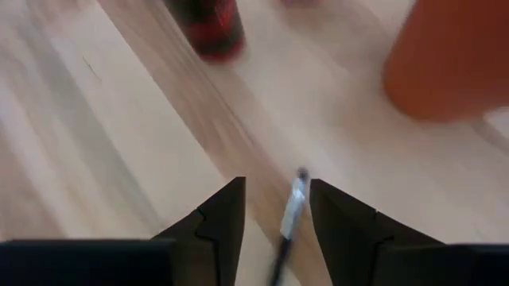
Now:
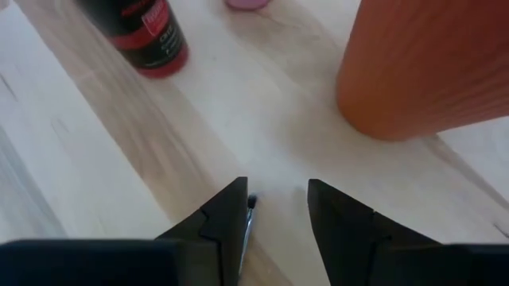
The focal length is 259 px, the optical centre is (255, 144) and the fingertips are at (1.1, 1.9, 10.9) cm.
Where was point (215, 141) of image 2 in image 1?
[270, 121]
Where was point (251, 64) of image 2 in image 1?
[304, 52]
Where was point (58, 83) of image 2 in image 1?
[132, 67]
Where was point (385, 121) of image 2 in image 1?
[432, 104]
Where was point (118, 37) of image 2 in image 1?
[192, 27]
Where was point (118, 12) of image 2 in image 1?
[196, 6]
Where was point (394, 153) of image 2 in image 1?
[438, 135]
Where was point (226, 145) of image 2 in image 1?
[279, 126]
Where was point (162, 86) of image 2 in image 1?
[221, 71]
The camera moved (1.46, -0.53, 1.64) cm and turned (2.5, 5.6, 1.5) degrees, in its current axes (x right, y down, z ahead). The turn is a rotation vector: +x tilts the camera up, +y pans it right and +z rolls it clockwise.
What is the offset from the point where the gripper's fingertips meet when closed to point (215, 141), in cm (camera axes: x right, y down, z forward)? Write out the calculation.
Same point in image 1: (270, 121)
Lens distortion: small
Corrected for the turn = (270, 121) rotated by (-2.5, -5.6, -1.5) degrees = (244, 132)
Disparity in x = 244 - 215 = 29 px
Pixels from centre = 244 - 255 = -11 px
Depth = (focal length * move right - pixels from centre * move ahead) / disparity = (259 * 1.46 - (-11) * 1.64) / 29 = (378.14 - (-18.04)) / 29 = 396.18 / 29 = 13.7 cm
Right of the camera = (x - centre x) * depth / focal length = (215 - 255) * 13.7 / 259 = -2.1 cm
Down from the camera = (y - centre y) * depth / focal length = (141 - 144) * 13.7 / 259 = -0.2 cm
Offset = (right, down, depth) - fingertips = (-2.1, -0.2, 13.7) - (1.1, 1.9, 10.9) = (-3.2, -2.1, 2.8) cm
Between the fingers? no
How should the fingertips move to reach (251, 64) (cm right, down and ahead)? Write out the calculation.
Same point in image 1: (304, 52)
Lens distortion: small
Corrected for the turn = (304, 52) rotated by (-2.5, -5.6, -1.5) degrees = (275, 65)
Disparity in x = 275 - 251 = 24 px
Pixels from centre = 275 - 255 = 20 px
Depth = (focal length * move right - pixels from centre * move ahead) / disparity = (259 * 1.46 - 20 * 1.64) / 24 = (378.14 - 32.8) / 24 = 345.34 / 24 = 14.4 cm
Right of the camera = (x - centre x) * depth / focal length = (251 - 255) * 14.4 / 259 = -0.2 cm
Down from the camera = (y - centre y) * depth / focal length = (64 - 144) * 14.4 / 259 = -4.4 cm
Offset = (right, down, depth) - fingertips = (-0.2, -4.4, 14.4) - (1.1, 1.9, 10.9) = (-1.3, -6.3, 3.5) cm
Between the fingers? no
